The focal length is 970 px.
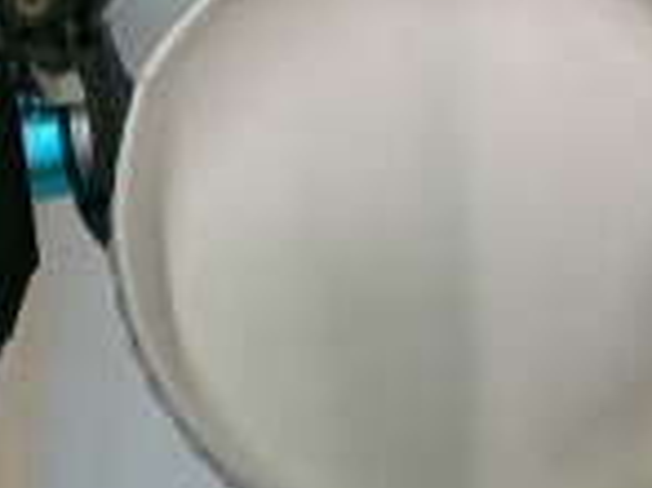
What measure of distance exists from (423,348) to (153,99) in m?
0.032

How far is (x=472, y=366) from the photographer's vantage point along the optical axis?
0.085 metres

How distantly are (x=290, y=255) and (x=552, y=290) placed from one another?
0.023 m

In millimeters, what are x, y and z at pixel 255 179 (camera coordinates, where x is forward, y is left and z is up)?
(85, 6, 6)

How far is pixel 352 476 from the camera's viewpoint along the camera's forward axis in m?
0.085

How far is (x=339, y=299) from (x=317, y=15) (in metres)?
0.025

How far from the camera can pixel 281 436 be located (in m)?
0.085

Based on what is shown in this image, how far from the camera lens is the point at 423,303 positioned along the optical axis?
85 millimetres

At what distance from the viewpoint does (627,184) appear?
85mm

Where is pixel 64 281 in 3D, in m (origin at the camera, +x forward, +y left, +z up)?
(0.320, 0.087, -0.012)

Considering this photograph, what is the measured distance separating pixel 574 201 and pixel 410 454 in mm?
26

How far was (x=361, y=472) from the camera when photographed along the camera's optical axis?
0.085 metres

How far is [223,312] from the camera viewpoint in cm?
8.5

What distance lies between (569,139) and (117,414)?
23.4 centimetres

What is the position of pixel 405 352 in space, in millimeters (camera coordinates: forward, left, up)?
(85, -7, -9)

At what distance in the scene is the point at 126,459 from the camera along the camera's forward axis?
0.943 ft

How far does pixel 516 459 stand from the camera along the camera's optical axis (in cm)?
8.6
